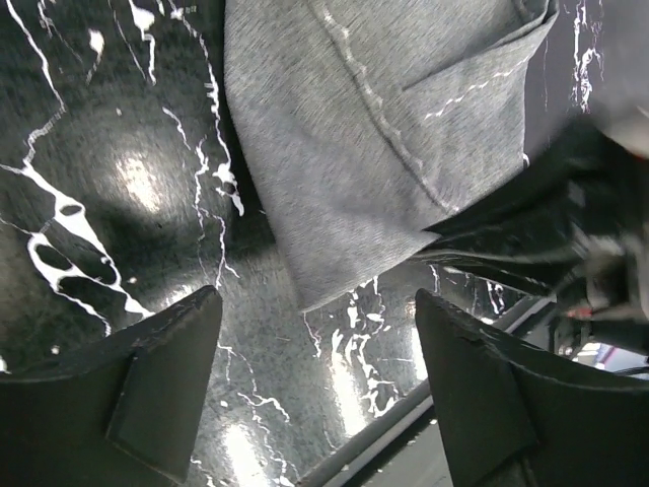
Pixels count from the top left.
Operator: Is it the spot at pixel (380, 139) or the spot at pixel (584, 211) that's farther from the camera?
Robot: the spot at pixel (380, 139)
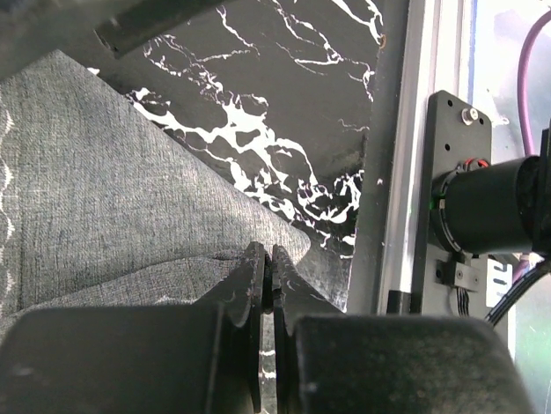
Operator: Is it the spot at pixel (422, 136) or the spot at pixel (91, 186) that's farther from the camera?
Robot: the spot at pixel (422, 136)
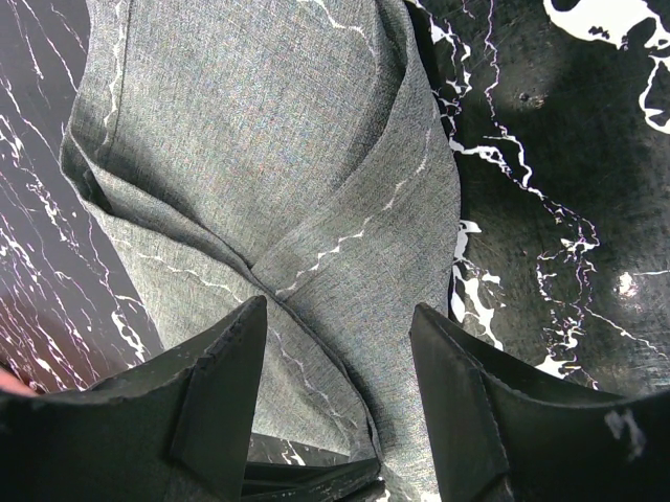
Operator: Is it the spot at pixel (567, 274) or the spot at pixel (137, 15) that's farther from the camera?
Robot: the spot at pixel (137, 15)
